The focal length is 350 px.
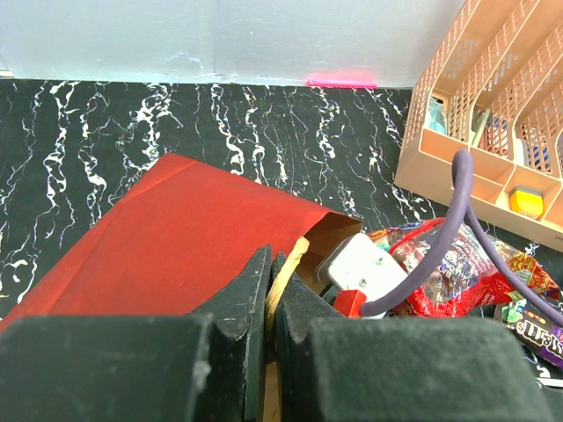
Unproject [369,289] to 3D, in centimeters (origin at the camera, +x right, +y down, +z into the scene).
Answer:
(5.5, 4.5, 20.2)

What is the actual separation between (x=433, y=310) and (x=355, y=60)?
1.818ft

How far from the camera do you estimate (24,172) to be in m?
0.50

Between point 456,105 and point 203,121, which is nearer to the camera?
point 203,121

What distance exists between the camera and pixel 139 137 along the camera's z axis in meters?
0.57

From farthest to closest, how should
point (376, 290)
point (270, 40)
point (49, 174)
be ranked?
point (270, 40) → point (49, 174) → point (376, 290)

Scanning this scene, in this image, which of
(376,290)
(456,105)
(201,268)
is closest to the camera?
(376,290)

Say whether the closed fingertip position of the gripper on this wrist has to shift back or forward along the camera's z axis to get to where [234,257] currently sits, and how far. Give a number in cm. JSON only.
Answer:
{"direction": "forward", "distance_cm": 8.4}

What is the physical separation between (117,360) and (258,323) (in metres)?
0.05

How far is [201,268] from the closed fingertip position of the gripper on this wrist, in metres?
0.10

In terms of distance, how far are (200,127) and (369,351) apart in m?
0.61

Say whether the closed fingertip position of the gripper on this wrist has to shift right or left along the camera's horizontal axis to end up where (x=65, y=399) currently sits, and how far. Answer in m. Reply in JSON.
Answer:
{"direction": "left", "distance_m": 0.016}

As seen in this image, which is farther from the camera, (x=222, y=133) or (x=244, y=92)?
(x=244, y=92)

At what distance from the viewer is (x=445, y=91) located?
75.9cm

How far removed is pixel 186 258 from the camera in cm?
25.0

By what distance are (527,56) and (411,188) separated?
14.12 inches

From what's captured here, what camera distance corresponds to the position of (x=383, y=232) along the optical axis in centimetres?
46.9

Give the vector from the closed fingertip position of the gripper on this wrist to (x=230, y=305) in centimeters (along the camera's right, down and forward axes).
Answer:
(-0.9, 0.4, -6.4)

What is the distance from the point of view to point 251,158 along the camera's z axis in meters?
0.59

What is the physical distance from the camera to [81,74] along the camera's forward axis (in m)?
0.62

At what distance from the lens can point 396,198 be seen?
595 mm

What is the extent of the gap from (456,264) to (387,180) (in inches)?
9.96

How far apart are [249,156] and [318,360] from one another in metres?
0.57

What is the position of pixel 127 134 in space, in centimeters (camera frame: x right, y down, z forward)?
(-24.6, -13.1, 56.9)

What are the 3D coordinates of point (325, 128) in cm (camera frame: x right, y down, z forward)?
(9.7, -16.1, 66.0)

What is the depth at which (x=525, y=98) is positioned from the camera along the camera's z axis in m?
0.63

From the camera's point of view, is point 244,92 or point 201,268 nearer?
point 201,268
